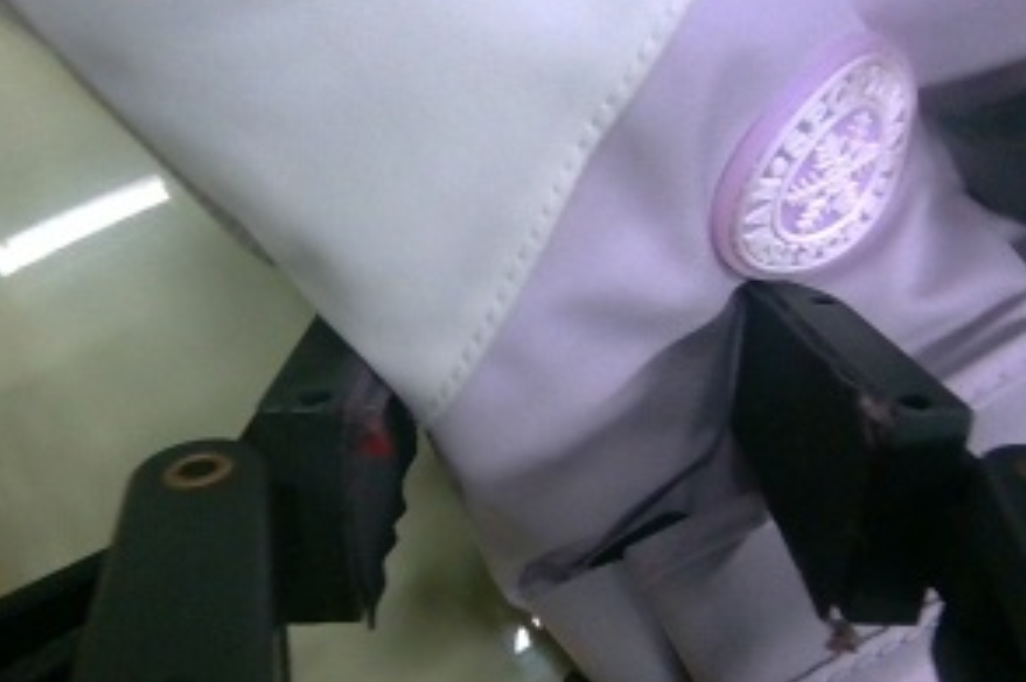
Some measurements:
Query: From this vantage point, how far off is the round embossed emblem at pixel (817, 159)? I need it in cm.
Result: 8.0
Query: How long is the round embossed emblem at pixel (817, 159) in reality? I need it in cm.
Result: 2.8
